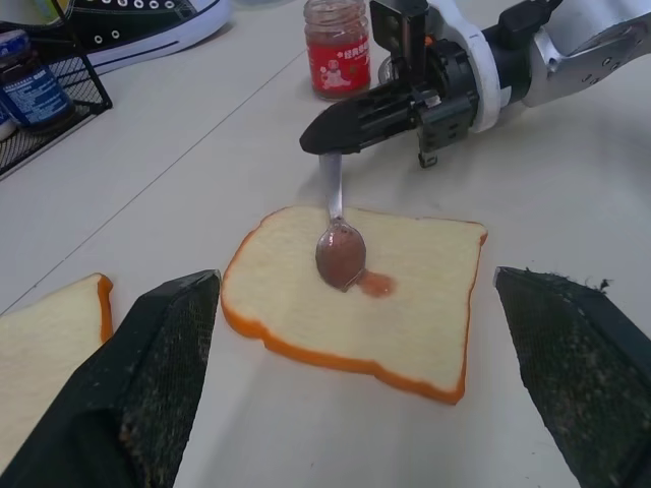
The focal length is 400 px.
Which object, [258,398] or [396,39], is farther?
[396,39]

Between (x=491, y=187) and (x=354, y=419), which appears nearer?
(x=354, y=419)

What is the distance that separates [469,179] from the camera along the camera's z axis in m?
0.286

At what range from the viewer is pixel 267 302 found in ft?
0.747

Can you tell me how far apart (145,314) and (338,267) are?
0.517 feet

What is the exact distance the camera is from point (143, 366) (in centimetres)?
6.2

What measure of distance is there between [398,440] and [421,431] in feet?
0.037

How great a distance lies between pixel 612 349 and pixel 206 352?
0.080 m

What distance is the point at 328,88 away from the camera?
0.378 m

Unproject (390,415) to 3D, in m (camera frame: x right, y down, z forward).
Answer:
(0.030, 0.078, 0.184)

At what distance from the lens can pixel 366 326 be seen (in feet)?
0.684

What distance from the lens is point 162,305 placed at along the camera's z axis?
2.94 inches

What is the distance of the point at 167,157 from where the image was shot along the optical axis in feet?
1.182

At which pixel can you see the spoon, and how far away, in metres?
(340,244), 0.226 metres

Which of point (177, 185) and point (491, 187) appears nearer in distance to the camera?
point (491, 187)

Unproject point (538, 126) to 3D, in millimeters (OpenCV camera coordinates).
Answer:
(170, -96, 317)

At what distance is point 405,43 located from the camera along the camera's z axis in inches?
8.97

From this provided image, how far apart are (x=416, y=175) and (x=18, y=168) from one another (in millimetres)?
368
